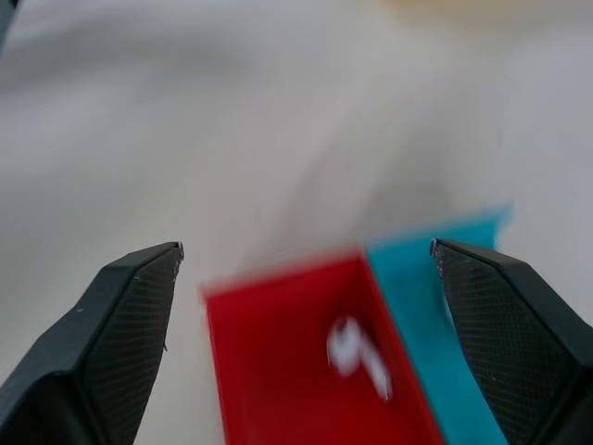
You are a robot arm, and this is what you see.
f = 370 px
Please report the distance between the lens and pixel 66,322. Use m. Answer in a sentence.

I'd estimate 0.062 m.

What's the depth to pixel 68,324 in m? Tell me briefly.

0.061 m from the camera.

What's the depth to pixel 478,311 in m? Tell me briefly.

Depth: 0.079 m.

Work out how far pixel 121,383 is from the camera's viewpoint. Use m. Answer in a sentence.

That's 0.064 m.

